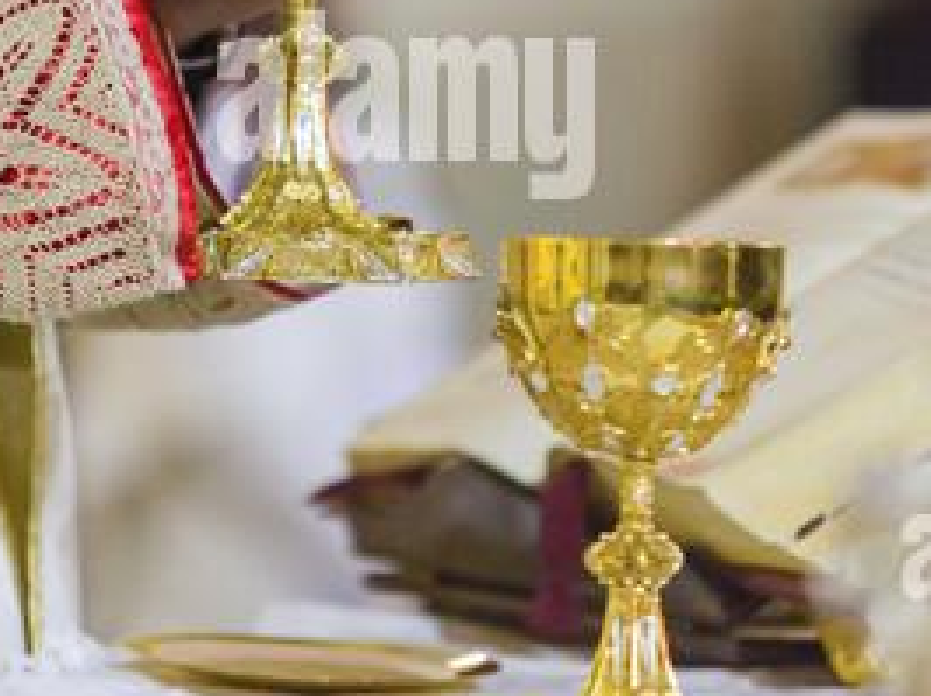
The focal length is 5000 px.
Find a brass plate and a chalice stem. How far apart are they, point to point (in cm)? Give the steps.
Brass plate: pixel (309, 662), depth ≈ 210.6 cm
Chalice stem: pixel (635, 613), depth ≈ 187.6 cm
Offset in the image plane ≈ 13.3 cm
Depth offset = 210.6 - 187.6 = 23.0 cm
Distance = √(offset in the image plane² + depth offset²) = √(13.3² + 23.0²) = 26.6 cm
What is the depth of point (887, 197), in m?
2.378
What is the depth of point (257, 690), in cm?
206.4
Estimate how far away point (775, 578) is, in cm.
212.0
